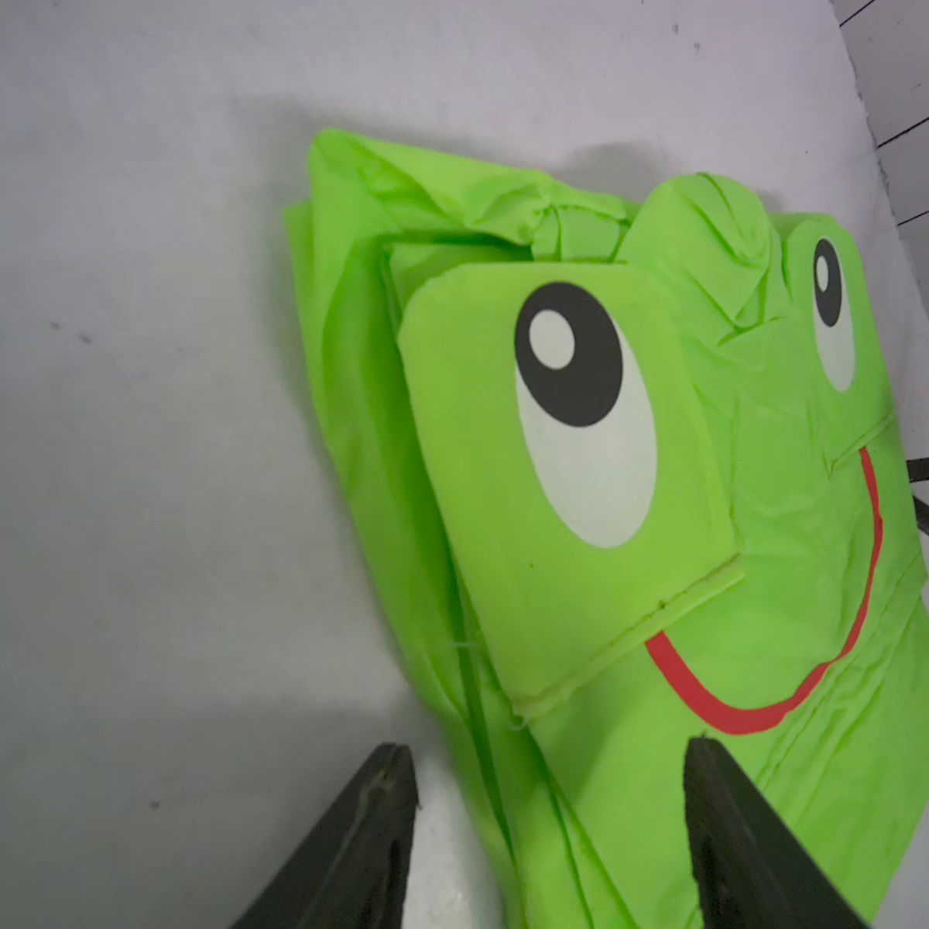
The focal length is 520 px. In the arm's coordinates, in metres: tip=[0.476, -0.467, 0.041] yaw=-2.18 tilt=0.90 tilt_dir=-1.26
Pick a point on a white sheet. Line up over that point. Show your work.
White sheet: at (87, 685)
Going straight down, the gripper lands at: (502, 747)
Offset right in the image ≈ -0.064 m
Offset up in the image ≈ 0.017 m
Image right, in the arm's axes = (cos(yaw), sin(yaw)) = (cos(-2.18), sin(-2.18)) = (-0.572, -0.820)
Image up, in the arm's axes = (-sin(yaw), cos(yaw)) = (0.820, -0.572)
Move = offset right × image right + offset up × image up = -0.064 × (-0.572, -0.820) + 0.017 × (0.820, -0.572) = (0.051, 0.043) m
Goal = tip + move = (0.476, -0.467) + (0.051, 0.043) = (0.527, -0.424) m
Length of the move = √(0.051² + 0.043²) = 0.067 m
Already lined up (within 0.02 m)? 0.067 ≥ 0.02, so no
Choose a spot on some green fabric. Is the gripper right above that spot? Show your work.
Green fabric: at (696, 533)
Going straight down, the gripper lands at: (502, 747)
Offset right in the image ≈ 0.053 m
Offset up in the image ≈ 0.041 m
Image right, in the arm's axes = (cos(yaw), sin(yaw)) = (cos(-2.18), sin(-2.18)) = (-0.572, -0.820)
Image up, in the arm's axes = (-sin(yaw), cos(yaw)) = (0.820, -0.572)
Move = offset right × image right + offset up × image up = 0.053 × (-0.572, -0.820) + 0.041 × (0.820, -0.572) = (0.003, -0.067) m
Goal = tip + move = (0.476, -0.467) + (0.003, -0.067) = (0.479, -0.534) m
Length of the move = √(0.003² + (-0.067)²) = 0.067 m
Lined up (within 0.02 m)? 0.067 ≥ 0.02, so no
